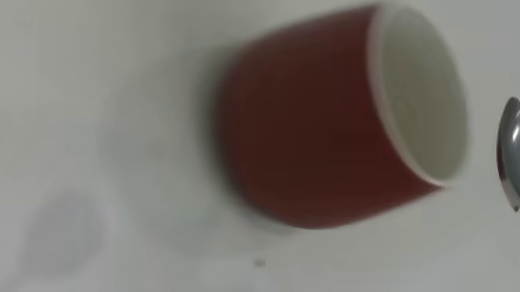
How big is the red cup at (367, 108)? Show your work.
Real span: about 11.2 cm
Opposite edges: (223, 157), (459, 78)
Apparent span = sqrt((459 - 223)^2 + (157 - 78)^2) = 249 px
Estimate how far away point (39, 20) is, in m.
0.313
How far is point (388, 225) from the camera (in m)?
0.477
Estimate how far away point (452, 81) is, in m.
0.385
